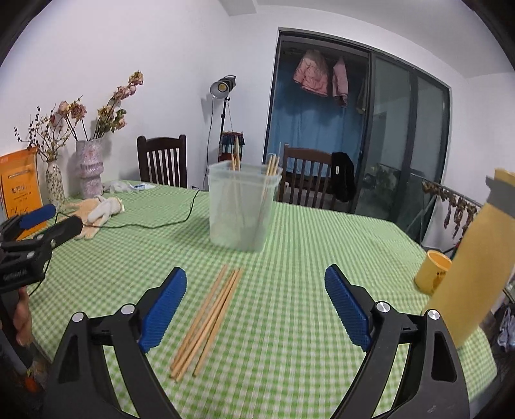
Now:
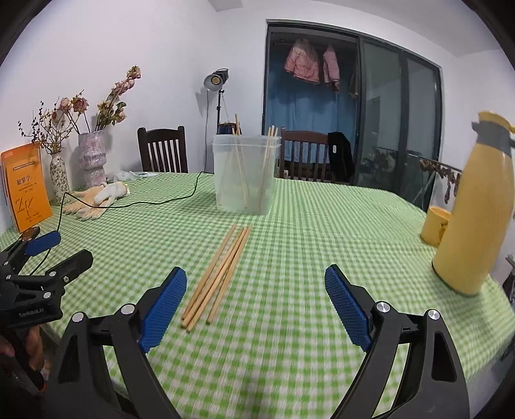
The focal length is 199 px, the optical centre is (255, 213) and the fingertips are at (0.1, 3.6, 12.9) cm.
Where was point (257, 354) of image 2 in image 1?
[236, 407]
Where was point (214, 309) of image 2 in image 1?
[200, 361]
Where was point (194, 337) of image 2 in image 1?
[182, 386]
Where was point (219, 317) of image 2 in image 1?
[204, 370]
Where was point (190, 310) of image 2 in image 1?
[178, 360]
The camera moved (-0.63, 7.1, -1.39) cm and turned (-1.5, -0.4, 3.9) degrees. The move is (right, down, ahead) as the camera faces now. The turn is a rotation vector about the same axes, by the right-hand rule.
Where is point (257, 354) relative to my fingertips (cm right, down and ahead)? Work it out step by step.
Same point in image 1: (236, 407)
Lens distortion: too large to triangulate
Estimated depth ≈ 15.4 cm
Right of the camera ≈ 0.2 cm
Down from the camera ≈ 13.4 cm
Offset = (right, down, depth) - fingertips = (0.2, 13.4, 15.4) - (0.1, 3.6, 12.9) = (0.1, 9.8, 2.5) cm
Between the fingers? no
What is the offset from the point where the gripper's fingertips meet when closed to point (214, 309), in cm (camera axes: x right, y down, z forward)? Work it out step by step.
Same point in image 1: (200, 361)
Lens distortion: too large to triangulate
Estimated depth ≈ 20.2 cm
Right of the camera ≈ -4.6 cm
Down from the camera ≈ 10.8 cm
Offset = (right, down, depth) - fingertips = (-4.6, 10.8, 20.2) - (0.1, 3.6, 12.9) = (-4.7, 7.2, 7.3) cm
Between the fingers? no
